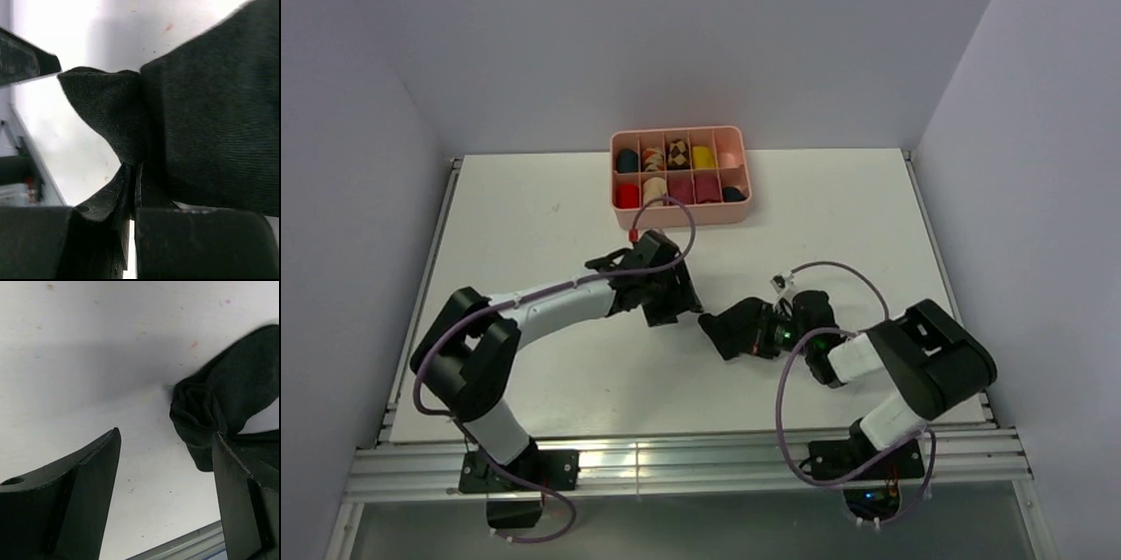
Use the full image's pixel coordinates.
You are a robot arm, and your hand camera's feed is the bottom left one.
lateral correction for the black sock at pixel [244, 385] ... Right
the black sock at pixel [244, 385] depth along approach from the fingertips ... 0.086 m
